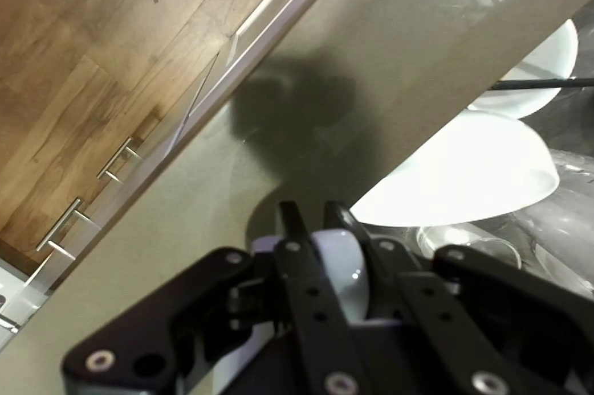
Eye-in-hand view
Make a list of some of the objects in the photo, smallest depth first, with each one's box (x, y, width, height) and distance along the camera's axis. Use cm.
- white bowl: [351, 110, 208, 117], 30.4 cm
- white bowl: [469, 20, 109, 99], 33.0 cm
- clear drinking glass: [416, 223, 106, 46], 44.1 cm

